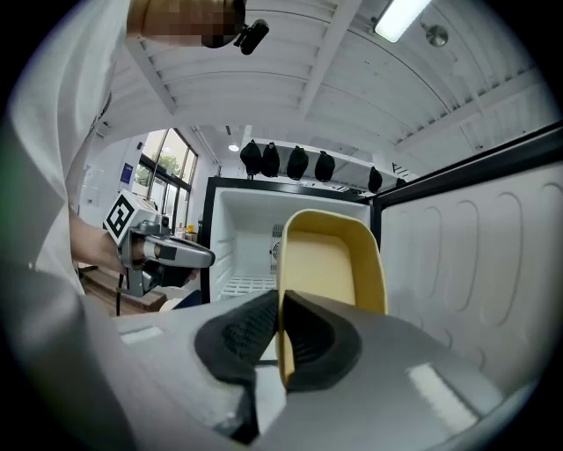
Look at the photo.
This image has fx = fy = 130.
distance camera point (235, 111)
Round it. 61 inches.
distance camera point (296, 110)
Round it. 65 inches.
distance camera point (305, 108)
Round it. 55 inches.
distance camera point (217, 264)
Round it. 11 inches.
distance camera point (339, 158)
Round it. 43 inches.
